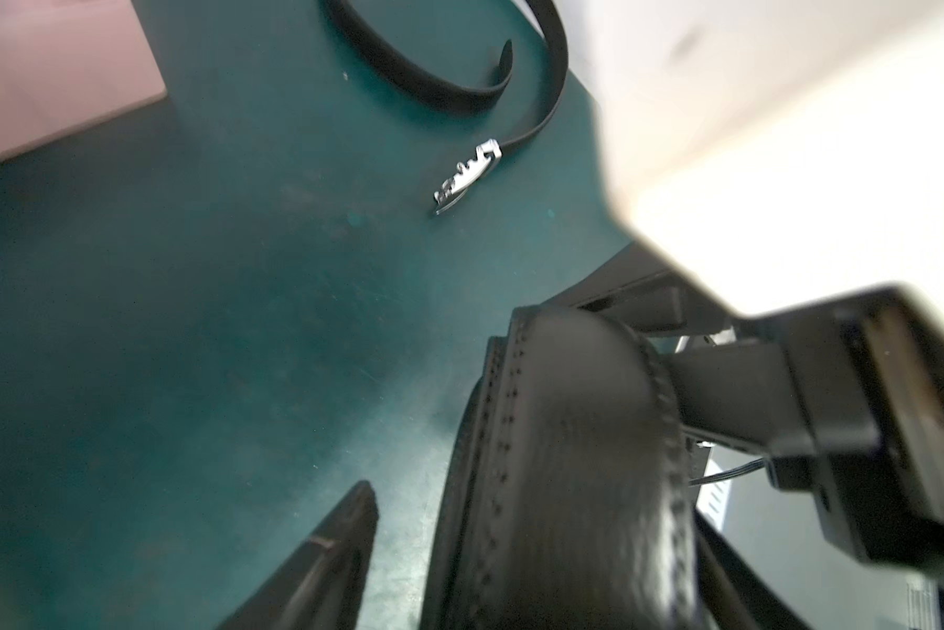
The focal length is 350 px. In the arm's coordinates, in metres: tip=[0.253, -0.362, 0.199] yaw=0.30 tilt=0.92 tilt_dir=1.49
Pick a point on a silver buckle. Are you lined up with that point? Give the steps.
Silver buckle: at (477, 167)
Spot straight below the gripper: (385, 472)
Offset right in the picture ~ 0.052 m
Offset up in the picture ~ 0.248 m
Picture right, in the arm's axes = (cos(yaw), sin(yaw)) = (cos(0.30), sin(0.30)) = (0.955, 0.296)
Picture up, in the arm's axes = (-sin(yaw), cos(yaw)) = (-0.296, 0.955)
Move = offset right * picture right + offset up * picture up = 0.052 * (0.955, 0.296) + 0.248 * (-0.296, 0.955) = (-0.024, 0.252) m
New position = tip + move = (0.253, -0.362) + (-0.024, 0.252) = (0.229, -0.110) m
Length of the move = sqrt((-0.024)**2 + 0.252**2) = 0.253 m
Lined up (within 0.02 m)? 0.253 >= 0.02, so no
